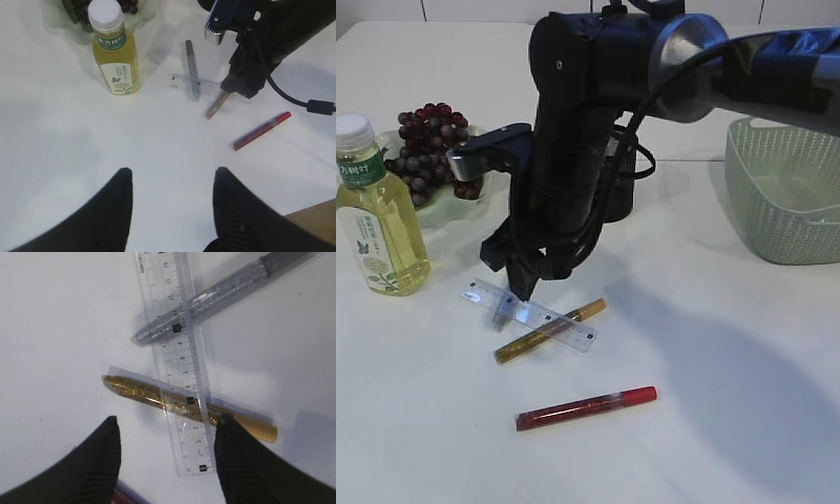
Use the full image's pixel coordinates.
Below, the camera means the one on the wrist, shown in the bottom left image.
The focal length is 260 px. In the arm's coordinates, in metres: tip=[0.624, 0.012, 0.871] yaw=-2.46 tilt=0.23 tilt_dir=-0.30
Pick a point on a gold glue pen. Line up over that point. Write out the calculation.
Gold glue pen: pixel (142, 392)
Where the gripper would land: (177, 381)
Gap right in the image: about -0.026 m
Gap up in the image: about -0.008 m
Image right, in the arm's axes = (cos(yaw), sin(yaw)) = (cos(-2.46), sin(-2.46)) = (-0.777, -0.630)
Image up, in the arm's axes = (-sin(yaw), cos(yaw)) = (0.630, -0.777)
Move = gap right * image right + gap up * image up = -0.026 * (-0.777, -0.630) + (-0.008) * (0.630, -0.777) = (0.015, 0.023) m
Goal = tip + move = (0.624, 0.012) + (0.015, 0.023) = (0.639, 0.035) m
Distance to move = sqrt(0.015^2 + 0.023^2) = 0.027 m
Lined up to begin with (within 0.02 m)? 0.027 >= 0.02, so no
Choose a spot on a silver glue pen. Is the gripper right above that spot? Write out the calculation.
Silver glue pen: pixel (220, 296)
Where the gripper would land: (177, 381)
Gap right in the image: about 0.027 m
Gap up in the image: about 0.059 m
Image right, in the arm's axes = (cos(yaw), sin(yaw)) = (cos(-2.46), sin(-2.46)) = (-0.777, -0.630)
Image up, in the arm's axes = (-sin(yaw), cos(yaw)) = (0.630, -0.777)
Move = gap right * image right + gap up * image up = 0.027 * (-0.777, -0.630) + 0.059 * (0.630, -0.777) = (0.016, -0.063) m
Goal = tip + move = (0.624, 0.012) + (0.016, -0.063) = (0.640, -0.051) m
Distance to move = sqrt(0.016^2 + (-0.063)^2) = 0.065 m
Lined up (within 0.02 m)? 0.065 >= 0.02, so no
